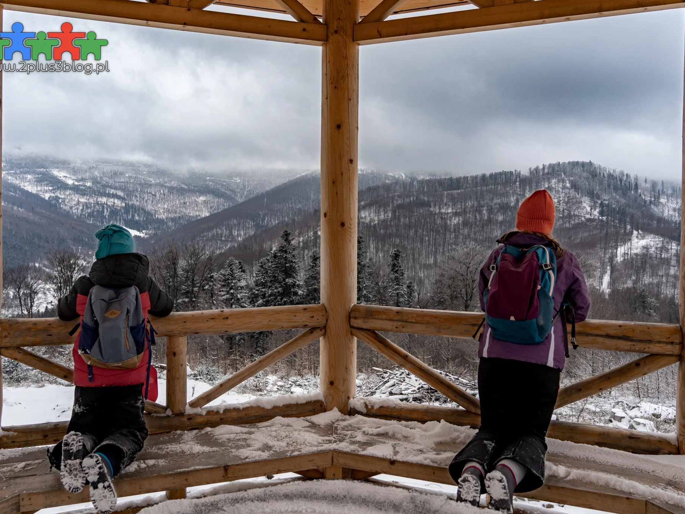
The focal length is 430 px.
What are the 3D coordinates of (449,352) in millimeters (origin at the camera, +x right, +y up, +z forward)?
(1733, -1545, 6969)

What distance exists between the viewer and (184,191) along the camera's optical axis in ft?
13.5

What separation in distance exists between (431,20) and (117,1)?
2039 millimetres

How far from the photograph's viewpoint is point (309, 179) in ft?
14.3

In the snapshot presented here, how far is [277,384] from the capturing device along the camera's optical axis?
6.29m

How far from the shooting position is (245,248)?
16.4ft

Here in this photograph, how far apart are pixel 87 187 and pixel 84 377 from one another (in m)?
1.91

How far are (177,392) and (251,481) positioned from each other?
78cm

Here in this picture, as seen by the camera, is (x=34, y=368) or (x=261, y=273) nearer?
(x=34, y=368)

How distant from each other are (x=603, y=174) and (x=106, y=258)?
3.83 meters

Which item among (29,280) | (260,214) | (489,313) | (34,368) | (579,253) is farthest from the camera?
(260,214)

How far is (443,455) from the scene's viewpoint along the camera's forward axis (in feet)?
7.87

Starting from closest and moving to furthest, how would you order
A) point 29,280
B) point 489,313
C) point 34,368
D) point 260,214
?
point 489,313 → point 34,368 → point 29,280 → point 260,214

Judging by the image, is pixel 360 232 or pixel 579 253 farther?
pixel 360 232

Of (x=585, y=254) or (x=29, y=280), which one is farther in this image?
(x=585, y=254)

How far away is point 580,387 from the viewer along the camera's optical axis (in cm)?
262

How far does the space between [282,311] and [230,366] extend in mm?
2179

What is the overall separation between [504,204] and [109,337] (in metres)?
3.30

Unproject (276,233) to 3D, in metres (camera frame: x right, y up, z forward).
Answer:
(-0.82, 0.29, 5.36)

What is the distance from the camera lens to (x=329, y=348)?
3150 mm

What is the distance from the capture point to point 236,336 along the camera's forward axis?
5243 mm

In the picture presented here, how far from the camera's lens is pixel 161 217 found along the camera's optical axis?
3701 millimetres

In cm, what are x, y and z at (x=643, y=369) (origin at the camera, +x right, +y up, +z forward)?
(176, -66, 252)
